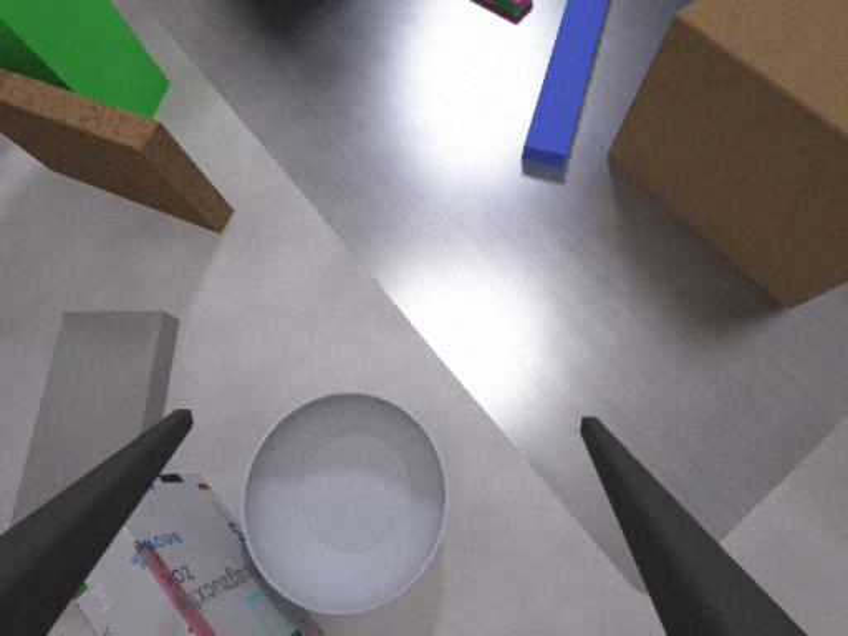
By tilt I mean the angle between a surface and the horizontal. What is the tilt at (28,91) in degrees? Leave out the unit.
0

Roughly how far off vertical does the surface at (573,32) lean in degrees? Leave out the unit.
90

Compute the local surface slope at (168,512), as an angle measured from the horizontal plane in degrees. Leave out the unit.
90

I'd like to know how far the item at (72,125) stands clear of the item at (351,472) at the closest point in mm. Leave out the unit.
111

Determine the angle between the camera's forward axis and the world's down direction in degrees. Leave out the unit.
18

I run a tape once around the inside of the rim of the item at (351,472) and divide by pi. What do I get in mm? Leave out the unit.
79

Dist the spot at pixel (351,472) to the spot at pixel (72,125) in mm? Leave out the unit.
185

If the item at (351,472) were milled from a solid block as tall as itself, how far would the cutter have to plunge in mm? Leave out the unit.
22

